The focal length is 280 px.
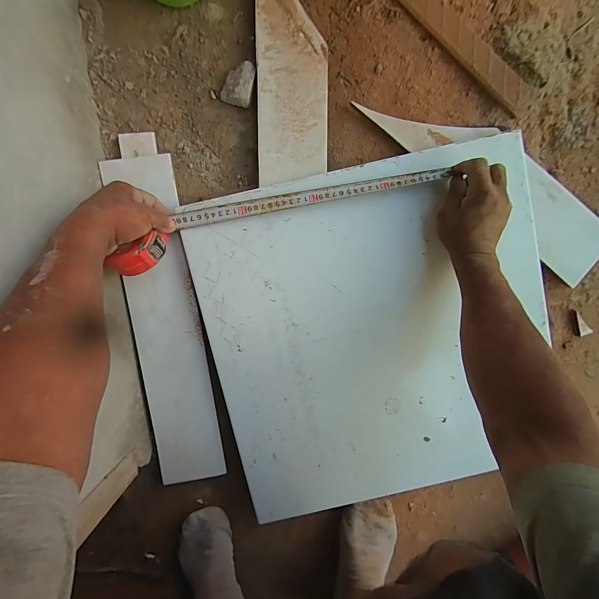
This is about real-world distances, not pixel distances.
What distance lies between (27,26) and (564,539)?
68.2cm

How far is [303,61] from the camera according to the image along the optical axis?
1.307 ft

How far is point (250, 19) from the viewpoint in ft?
1.318

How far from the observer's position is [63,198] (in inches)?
13.08

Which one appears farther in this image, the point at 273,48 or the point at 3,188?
the point at 273,48

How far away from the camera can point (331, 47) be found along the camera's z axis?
41.3 centimetres

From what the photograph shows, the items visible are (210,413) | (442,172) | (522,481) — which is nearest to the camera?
(522,481)

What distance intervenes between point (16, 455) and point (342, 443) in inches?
14.83

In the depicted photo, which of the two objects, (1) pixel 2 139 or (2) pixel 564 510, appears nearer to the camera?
(2) pixel 564 510

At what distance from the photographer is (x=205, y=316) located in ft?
1.352

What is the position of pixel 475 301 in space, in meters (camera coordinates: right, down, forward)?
(0.210, 0.002, 0.340)

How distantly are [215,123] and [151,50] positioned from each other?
13.3 centimetres

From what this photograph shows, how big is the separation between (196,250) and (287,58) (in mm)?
297

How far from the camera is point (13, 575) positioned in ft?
0.427

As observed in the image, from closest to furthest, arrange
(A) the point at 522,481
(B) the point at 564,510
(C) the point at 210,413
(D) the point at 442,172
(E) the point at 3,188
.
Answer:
1. (B) the point at 564,510
2. (A) the point at 522,481
3. (E) the point at 3,188
4. (D) the point at 442,172
5. (C) the point at 210,413

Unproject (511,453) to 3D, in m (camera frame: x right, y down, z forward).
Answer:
(0.189, 0.137, 0.253)

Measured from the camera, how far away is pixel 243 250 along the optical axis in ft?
1.323

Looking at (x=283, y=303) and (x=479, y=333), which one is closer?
(x=479, y=333)

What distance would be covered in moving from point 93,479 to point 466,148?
648 mm

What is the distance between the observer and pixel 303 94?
401 millimetres

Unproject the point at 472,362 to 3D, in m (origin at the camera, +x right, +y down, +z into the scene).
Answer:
(0.198, 0.072, 0.325)

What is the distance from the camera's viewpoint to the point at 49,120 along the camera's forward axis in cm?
33.0

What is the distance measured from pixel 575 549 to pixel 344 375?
0.885 ft
